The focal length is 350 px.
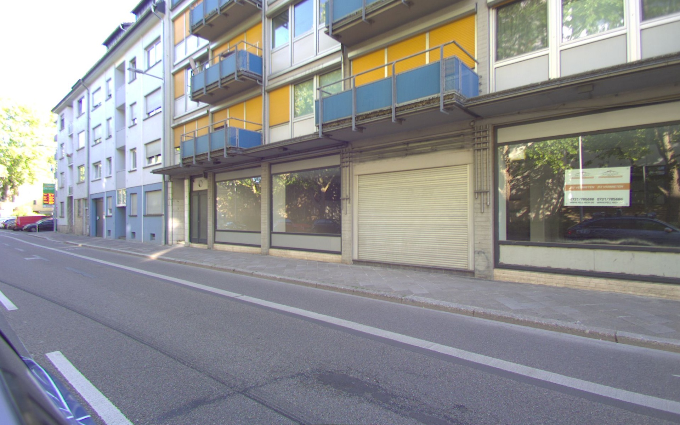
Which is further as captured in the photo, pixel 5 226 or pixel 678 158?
pixel 5 226

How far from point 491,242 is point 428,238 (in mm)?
1577

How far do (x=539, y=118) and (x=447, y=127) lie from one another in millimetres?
1950

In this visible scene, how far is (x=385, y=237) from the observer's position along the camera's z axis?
9.71m

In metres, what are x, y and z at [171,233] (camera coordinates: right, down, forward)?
(-8.56, 1.11, 18.49)

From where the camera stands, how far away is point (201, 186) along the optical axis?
16598 millimetres

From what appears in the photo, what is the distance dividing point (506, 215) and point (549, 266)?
59.0 inches

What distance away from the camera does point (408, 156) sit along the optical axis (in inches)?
364

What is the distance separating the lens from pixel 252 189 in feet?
56.9

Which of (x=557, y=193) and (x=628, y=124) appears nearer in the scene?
(x=628, y=124)

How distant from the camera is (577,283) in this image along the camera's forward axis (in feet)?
22.3

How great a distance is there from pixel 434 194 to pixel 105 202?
2597cm

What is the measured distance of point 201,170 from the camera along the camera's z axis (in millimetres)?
16393

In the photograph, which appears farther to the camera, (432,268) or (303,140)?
(303,140)

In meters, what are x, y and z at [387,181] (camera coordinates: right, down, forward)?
(1.44, -0.79, 9.72)

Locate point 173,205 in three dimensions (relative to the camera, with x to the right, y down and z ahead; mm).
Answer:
(-8440, -282, 18527)

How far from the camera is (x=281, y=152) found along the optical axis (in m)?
12.1

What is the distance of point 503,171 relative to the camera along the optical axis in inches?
320

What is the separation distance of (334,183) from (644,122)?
1547cm

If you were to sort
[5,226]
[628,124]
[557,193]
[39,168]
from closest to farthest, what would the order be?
[628,124]
[557,193]
[5,226]
[39,168]

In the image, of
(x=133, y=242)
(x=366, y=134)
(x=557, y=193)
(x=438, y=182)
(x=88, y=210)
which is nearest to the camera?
(x=438, y=182)

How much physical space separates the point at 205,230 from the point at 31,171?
82.1 metres

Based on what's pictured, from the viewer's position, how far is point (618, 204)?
6.47 m
